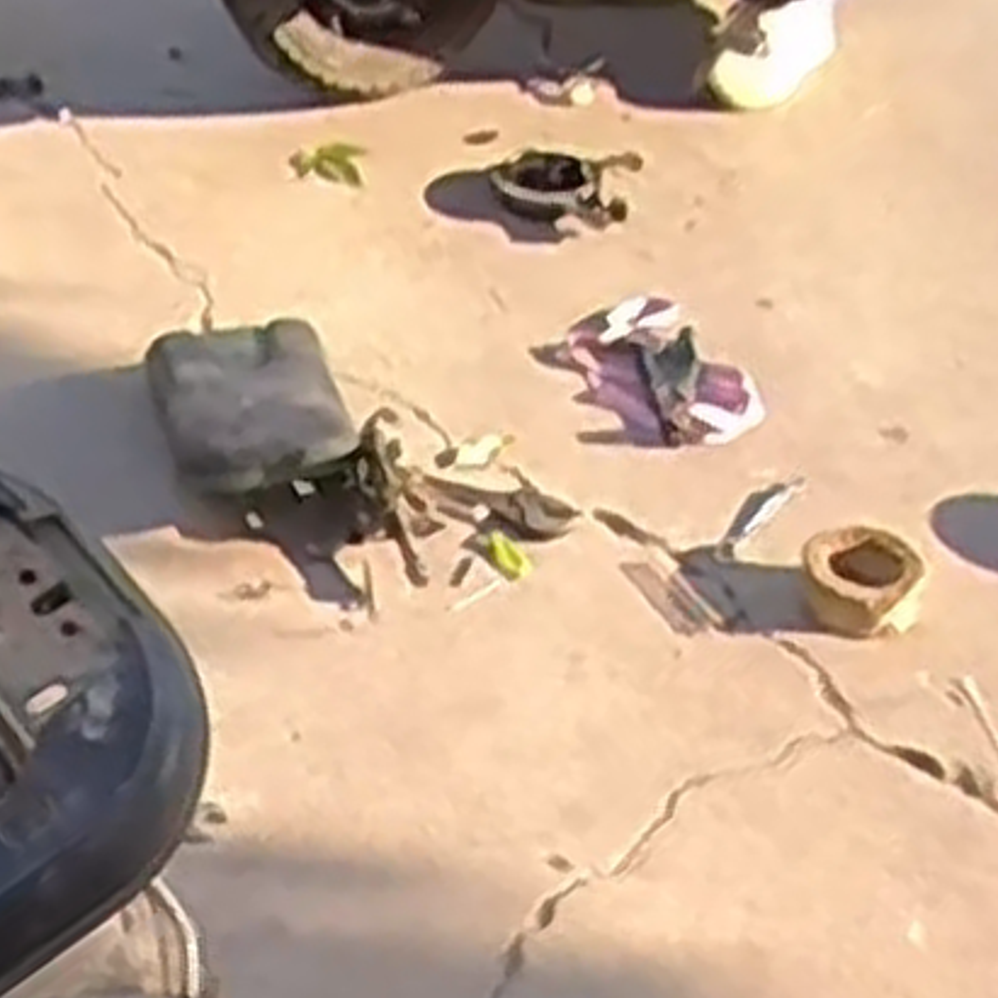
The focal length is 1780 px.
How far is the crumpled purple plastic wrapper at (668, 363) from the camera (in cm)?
172.2
